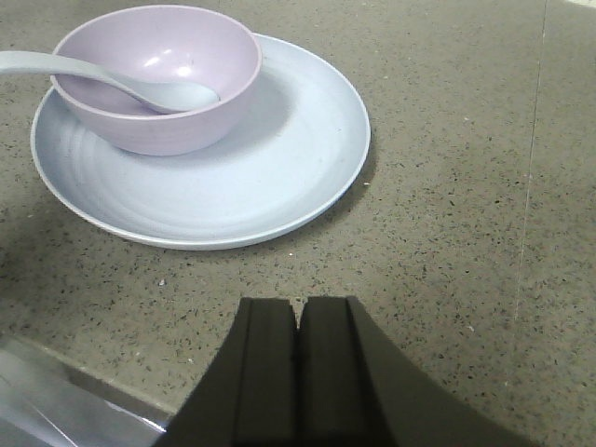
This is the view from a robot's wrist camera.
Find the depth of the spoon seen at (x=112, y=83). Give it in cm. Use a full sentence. The spoon seen at (x=112, y=83) has a depth from the camera of 30.2 centimeters.
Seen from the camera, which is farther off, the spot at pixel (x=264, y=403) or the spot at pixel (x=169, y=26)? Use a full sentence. Looking at the spot at pixel (x=264, y=403) and the spot at pixel (x=169, y=26), the one further back is the spot at pixel (x=169, y=26).
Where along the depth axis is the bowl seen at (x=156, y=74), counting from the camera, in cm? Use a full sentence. The bowl seen at (x=156, y=74) appears at a camera distance of 36.5 centimeters.
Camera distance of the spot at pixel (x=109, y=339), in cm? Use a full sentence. Relative to the camera, the spot at pixel (x=109, y=339) sits at a depth of 23.7 centimeters.
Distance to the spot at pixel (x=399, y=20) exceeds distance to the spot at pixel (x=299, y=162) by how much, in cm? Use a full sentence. Relative to the spot at pixel (x=299, y=162), the spot at pixel (x=399, y=20) is further back by 16.5 centimeters.
